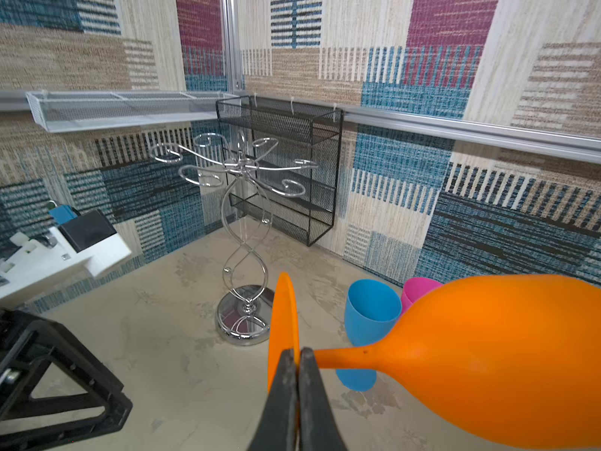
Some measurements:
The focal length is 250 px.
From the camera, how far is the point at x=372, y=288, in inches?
about 16.9 inches
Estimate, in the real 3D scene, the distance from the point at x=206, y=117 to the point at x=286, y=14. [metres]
about 0.315 metres
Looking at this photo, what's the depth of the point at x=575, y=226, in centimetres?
about 45.3 centimetres
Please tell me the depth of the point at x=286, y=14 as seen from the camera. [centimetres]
about 62.3 centimetres
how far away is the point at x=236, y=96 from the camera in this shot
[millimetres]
about 731 millimetres
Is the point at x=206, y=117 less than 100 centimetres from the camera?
yes
